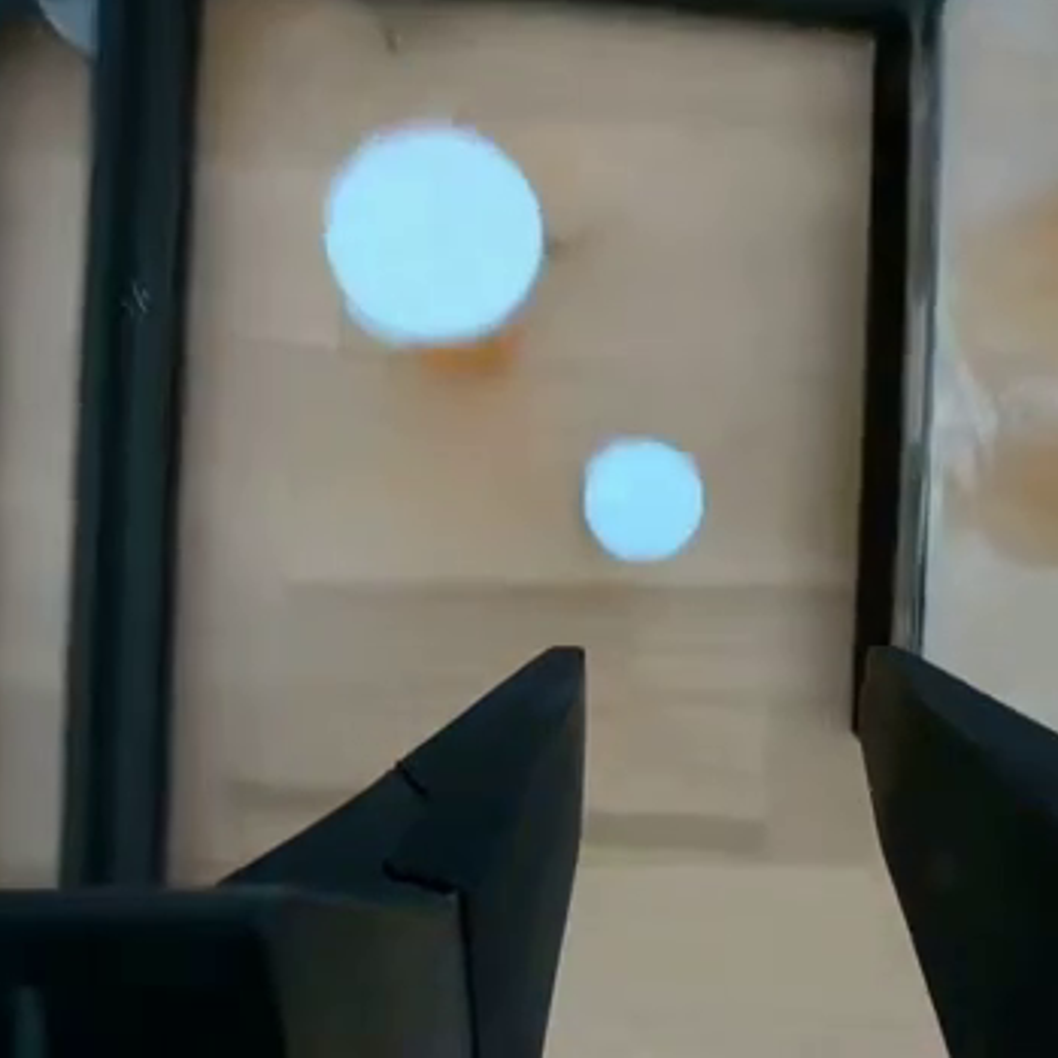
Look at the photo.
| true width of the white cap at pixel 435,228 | 1.8 inches. |
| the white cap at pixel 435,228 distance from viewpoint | 8.1 inches. |
